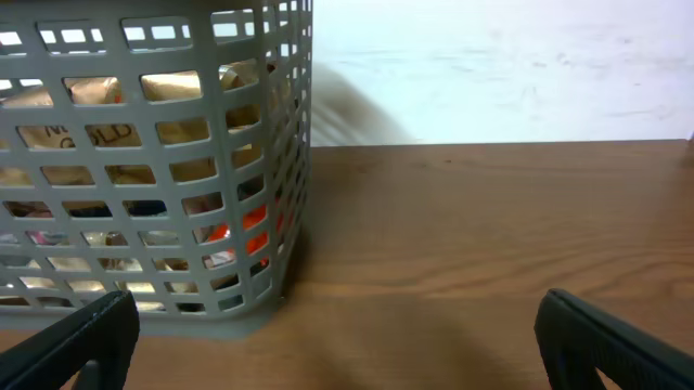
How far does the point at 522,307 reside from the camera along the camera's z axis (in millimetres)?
309

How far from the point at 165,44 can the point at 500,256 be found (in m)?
0.44

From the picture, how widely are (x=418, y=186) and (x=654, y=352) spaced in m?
0.44

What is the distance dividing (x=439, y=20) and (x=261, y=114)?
431 mm

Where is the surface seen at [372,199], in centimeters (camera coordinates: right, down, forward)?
(3.8, 0.8, 47.1)

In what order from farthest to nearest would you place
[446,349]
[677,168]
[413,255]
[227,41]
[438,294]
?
[677,168]
[413,255]
[438,294]
[446,349]
[227,41]

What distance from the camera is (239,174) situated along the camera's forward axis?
0.20 meters

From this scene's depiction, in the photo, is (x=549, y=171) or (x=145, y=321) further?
(x=549, y=171)

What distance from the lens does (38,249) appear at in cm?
22.8

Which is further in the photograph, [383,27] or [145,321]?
[383,27]

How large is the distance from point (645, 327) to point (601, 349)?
0.988 feet

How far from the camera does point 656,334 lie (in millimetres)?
280

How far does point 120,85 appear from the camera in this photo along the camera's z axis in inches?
6.18

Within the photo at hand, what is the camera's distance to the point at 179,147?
17.7 cm

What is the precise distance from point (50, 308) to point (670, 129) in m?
0.87

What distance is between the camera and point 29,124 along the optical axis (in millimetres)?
170

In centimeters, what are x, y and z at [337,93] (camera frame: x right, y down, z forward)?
(-1.0, -16.7, 58.8)

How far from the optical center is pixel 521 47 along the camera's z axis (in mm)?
537

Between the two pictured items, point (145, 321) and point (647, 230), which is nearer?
point (145, 321)

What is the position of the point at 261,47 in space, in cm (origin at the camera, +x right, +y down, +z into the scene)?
(-4.3, -7.7, 18.4)

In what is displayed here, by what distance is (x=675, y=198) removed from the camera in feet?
1.45

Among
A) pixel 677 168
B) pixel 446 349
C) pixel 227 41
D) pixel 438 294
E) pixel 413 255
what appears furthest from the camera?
pixel 677 168

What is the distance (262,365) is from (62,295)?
0.16 metres
